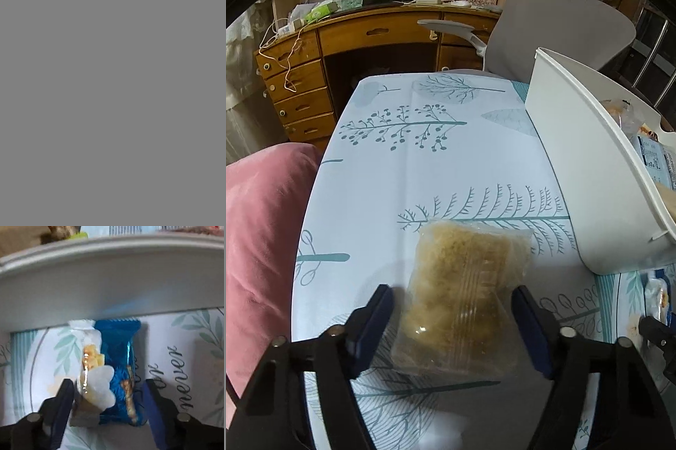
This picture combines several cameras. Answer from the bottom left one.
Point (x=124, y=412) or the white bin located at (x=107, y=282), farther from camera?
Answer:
Point (x=124, y=412) lies farther out.
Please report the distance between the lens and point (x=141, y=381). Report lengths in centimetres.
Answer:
Point (x=141, y=381) sits about 13.1 cm away.
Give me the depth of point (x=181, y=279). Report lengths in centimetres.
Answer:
The camera is 9.4 cm from point (x=181, y=279).
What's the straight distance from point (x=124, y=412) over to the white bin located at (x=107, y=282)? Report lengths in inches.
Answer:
I'd say 3.2 in.
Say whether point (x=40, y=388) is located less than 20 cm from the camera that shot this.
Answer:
yes
